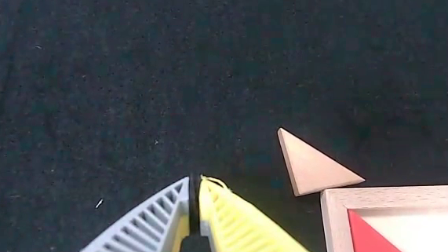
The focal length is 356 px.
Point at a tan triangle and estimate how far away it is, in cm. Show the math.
Pixel: (311, 165)
Edge pixels: (296, 196), (322, 153)
Span in pixels = sqrt((322 - 296)^2 + (196 - 153)^2) = 50 px
Real span ≈ 2.4 cm
Distance = focal length * real span / span in pixels = 356 * 2.4 / 50 = 17.1 cm
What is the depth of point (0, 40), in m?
0.195
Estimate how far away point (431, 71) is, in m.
0.205
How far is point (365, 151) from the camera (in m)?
0.186
